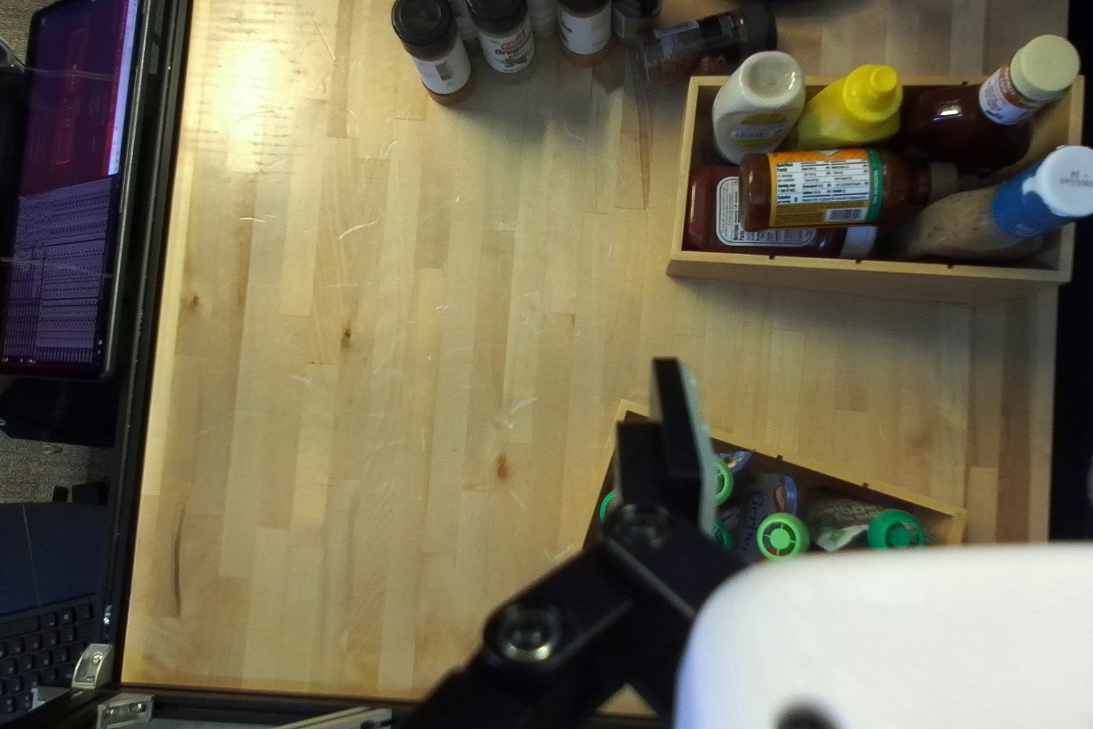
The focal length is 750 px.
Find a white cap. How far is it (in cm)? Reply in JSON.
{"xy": [1073, 179], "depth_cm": 42.8}
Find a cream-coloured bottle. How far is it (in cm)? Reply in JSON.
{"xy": [757, 106], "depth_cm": 50.5}
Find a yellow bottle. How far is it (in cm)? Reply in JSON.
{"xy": [848, 117], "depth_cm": 51.1}
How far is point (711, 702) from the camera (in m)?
0.078
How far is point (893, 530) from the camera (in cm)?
46.2
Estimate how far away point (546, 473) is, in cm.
63.5
